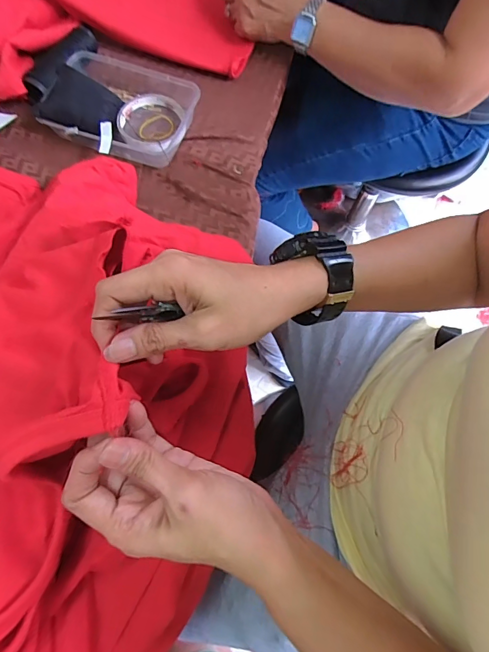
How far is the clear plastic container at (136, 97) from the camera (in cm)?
48.9
